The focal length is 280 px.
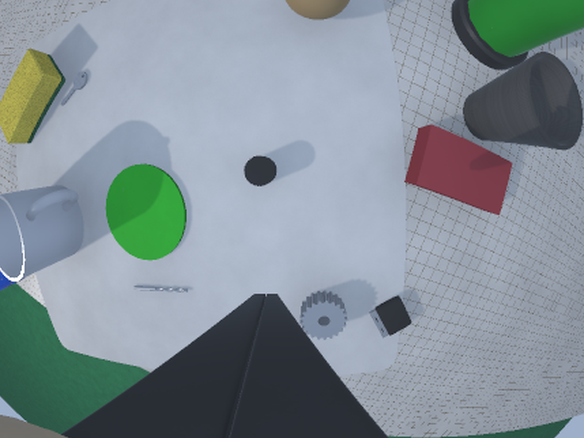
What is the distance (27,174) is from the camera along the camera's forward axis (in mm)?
230

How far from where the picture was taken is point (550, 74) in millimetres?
118

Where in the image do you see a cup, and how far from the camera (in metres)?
(515, 110), 0.128 metres

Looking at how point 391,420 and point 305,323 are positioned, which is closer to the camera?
point 305,323

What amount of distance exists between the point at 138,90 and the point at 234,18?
0.109 metres

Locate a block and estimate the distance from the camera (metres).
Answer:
[458, 169], 0.188 metres

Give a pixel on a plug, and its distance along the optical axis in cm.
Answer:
(391, 316), 23.0 cm

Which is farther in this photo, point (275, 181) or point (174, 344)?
point (174, 344)

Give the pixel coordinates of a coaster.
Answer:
(146, 211)

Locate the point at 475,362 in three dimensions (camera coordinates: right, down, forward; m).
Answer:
(0.223, 0.175, 0.253)

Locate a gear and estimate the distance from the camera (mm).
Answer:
(320, 309), 221 mm

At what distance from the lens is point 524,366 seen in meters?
0.256

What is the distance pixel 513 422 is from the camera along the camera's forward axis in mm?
283

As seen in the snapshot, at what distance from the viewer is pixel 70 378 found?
4.990ft

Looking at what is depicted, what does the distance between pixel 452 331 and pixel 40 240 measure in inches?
16.28

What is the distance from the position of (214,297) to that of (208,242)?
53 mm

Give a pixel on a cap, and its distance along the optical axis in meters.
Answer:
[260,170], 0.200 meters

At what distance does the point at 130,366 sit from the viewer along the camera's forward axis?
1413mm

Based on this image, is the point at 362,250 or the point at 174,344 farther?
the point at 174,344

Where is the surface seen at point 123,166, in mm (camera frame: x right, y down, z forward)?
(-159, -49, 224)

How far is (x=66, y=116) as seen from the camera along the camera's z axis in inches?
8.48

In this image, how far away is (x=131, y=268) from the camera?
244 millimetres

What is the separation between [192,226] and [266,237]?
0.066 metres
